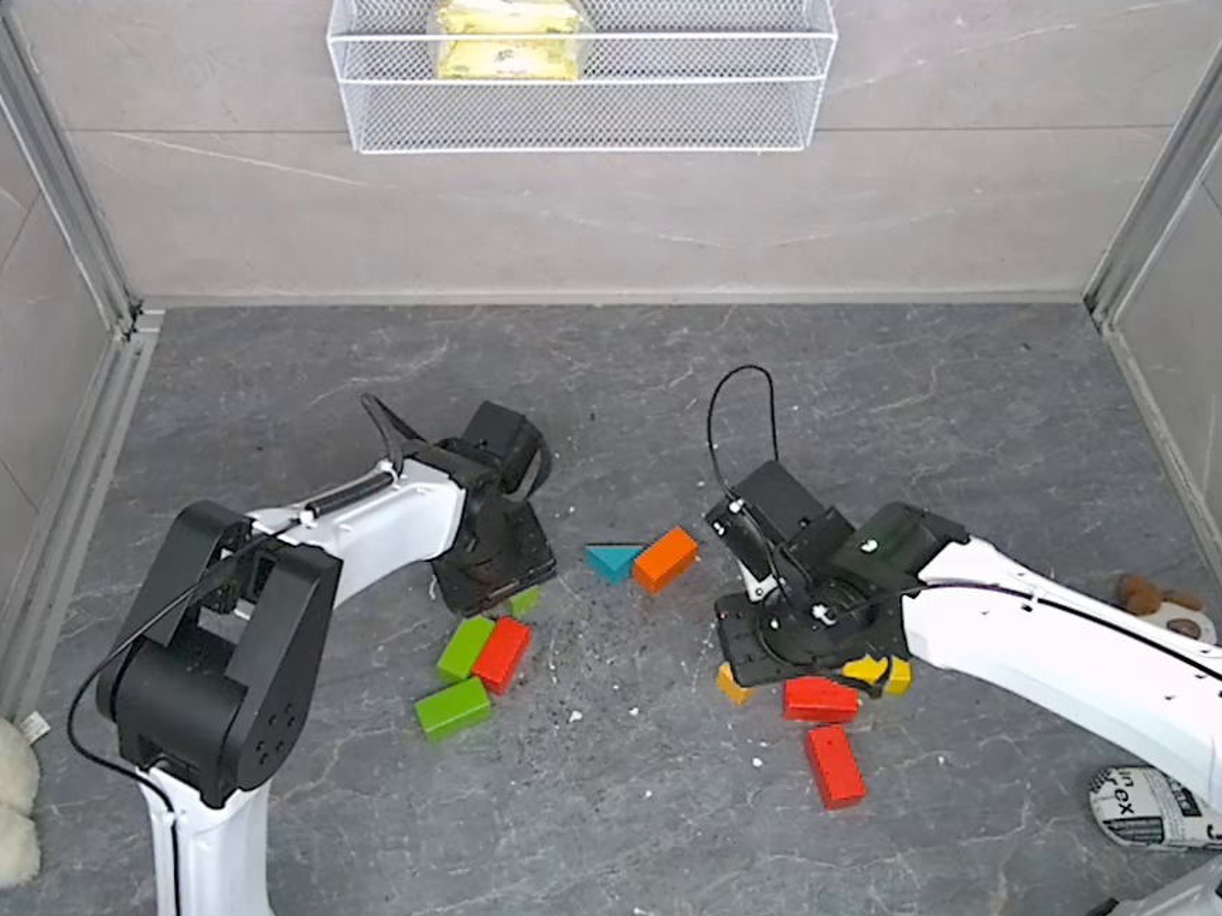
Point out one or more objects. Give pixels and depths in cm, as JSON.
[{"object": "orange block", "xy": [669, 558], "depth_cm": 98.1}, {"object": "white wire mesh basket", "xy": [667, 68], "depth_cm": 90.1}, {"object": "green block", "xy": [442, 714], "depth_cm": 88.8}, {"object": "red block vertical", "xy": [837, 773], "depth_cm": 86.8}, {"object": "yellow bag in basket", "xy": [492, 30], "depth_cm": 89.2}]
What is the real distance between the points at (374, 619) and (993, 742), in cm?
56.5
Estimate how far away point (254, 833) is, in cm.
60.3
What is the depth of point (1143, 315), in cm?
123.1
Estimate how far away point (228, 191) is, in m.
1.151
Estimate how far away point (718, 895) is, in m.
0.821
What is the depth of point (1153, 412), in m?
1.197
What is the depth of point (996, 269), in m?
1.241
